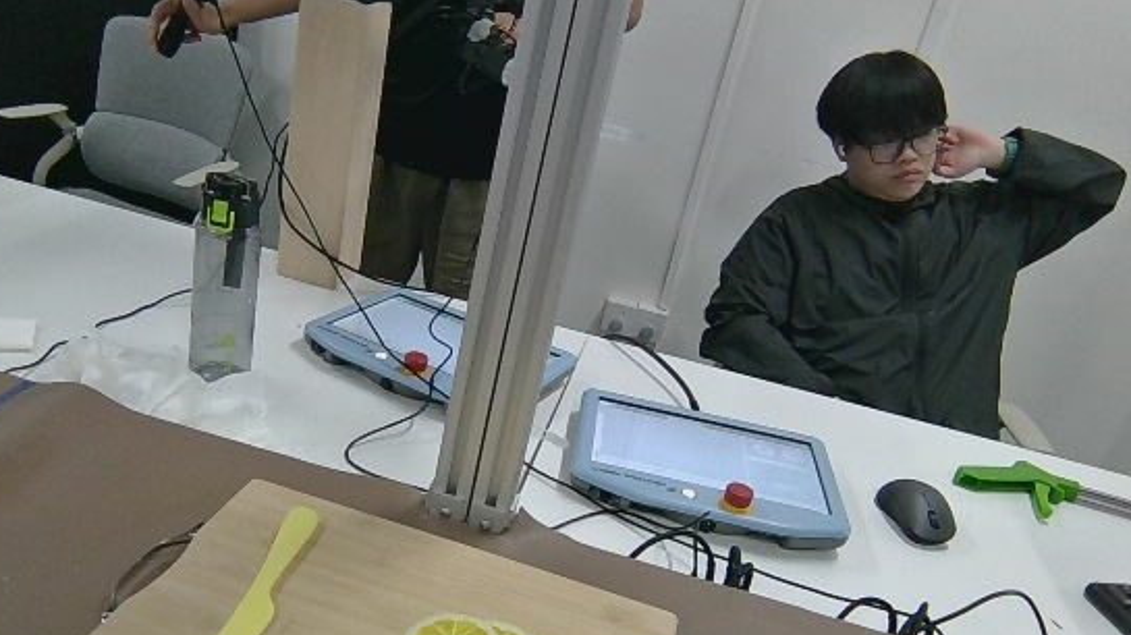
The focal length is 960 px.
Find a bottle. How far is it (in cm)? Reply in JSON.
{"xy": [225, 270], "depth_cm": 101.9}
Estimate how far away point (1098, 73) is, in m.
2.225
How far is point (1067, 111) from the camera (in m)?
2.269
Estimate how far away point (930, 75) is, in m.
1.674
